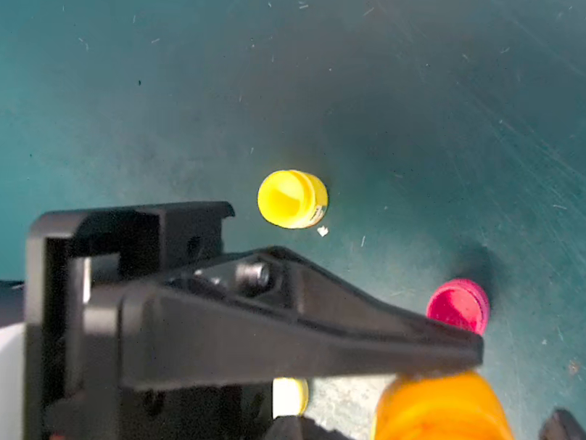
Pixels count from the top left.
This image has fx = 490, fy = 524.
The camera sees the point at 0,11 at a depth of 475 mm.
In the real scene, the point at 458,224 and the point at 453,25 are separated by 119 mm, point to point.
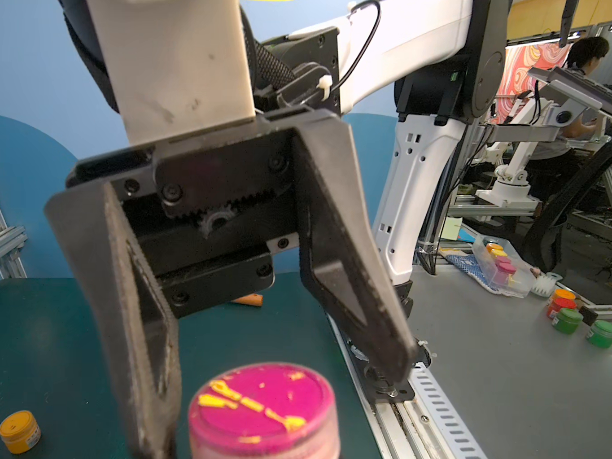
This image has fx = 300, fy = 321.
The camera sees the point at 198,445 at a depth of 59 mm.
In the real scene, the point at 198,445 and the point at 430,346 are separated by 565 mm, point to point.
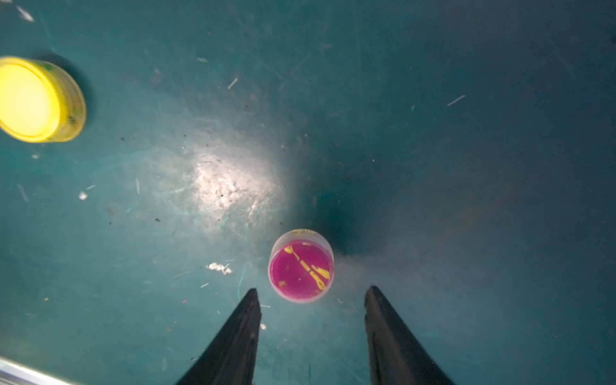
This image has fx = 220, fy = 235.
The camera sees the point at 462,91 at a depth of 98 mm.
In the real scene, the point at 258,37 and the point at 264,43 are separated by 4 mm, point to point.
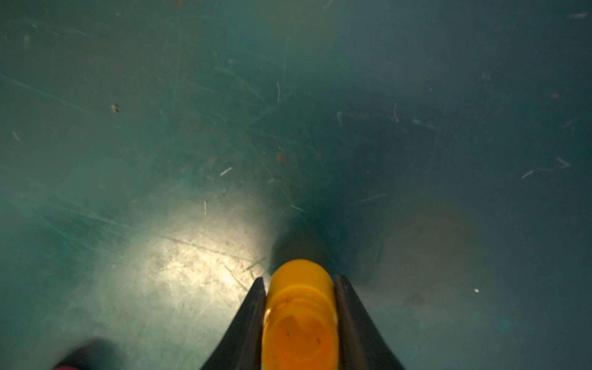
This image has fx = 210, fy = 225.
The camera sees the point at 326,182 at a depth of 98 mm.
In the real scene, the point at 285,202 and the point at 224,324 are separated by 69 mm, point to point.
